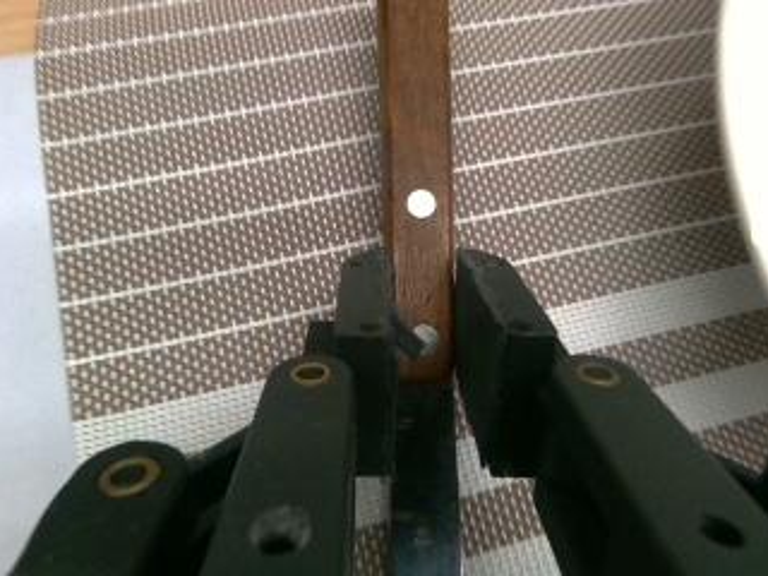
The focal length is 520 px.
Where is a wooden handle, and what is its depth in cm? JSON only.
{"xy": [428, 229], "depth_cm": 10.0}
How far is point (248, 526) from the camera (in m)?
0.05
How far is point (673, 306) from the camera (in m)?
0.12
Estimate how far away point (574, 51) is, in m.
0.14
